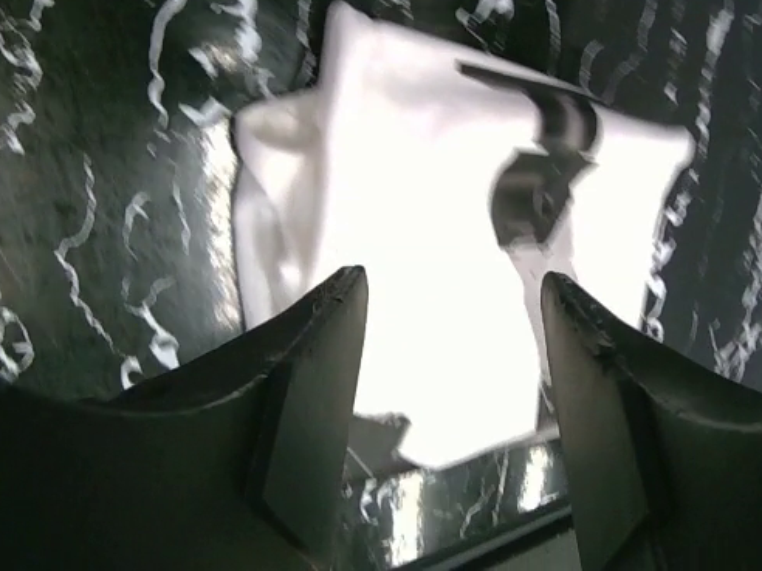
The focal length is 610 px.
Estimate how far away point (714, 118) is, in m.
0.42
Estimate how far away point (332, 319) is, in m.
0.11
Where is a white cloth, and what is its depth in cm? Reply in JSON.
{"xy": [372, 167], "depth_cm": 25.3}
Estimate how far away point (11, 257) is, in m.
0.23
